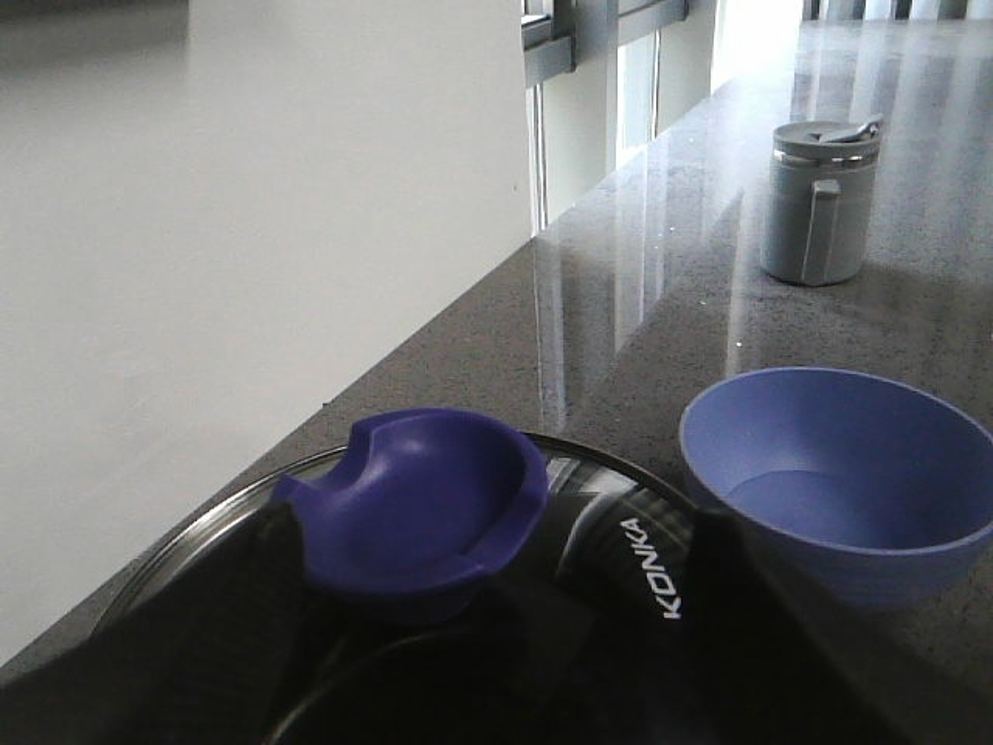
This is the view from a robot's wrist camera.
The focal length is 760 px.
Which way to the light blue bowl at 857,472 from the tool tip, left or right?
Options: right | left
right
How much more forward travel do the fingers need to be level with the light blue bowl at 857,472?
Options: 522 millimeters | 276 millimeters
276 millimeters
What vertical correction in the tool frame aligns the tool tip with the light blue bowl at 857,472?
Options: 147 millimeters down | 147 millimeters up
147 millimeters down
